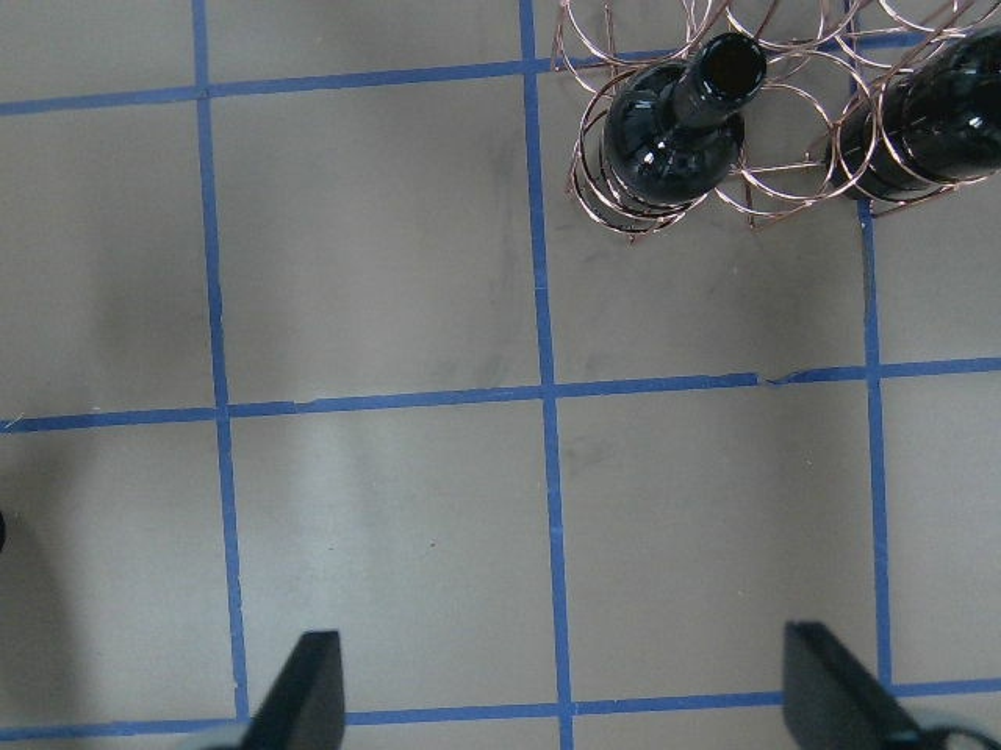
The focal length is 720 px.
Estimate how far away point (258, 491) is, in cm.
54.4
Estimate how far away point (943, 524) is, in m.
0.53
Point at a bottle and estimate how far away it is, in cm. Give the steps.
Pixel: (673, 139)
Edge pixels: (663, 62), (717, 183)
Size in the image = √((717 - 663)² + (183 - 62)²) = 133 px
Physical size ≈ 6.6 cm
Depth = focal length · physical size / size in the image = 720 · 6.6 / 133 = 35.7 cm
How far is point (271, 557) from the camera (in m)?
0.55
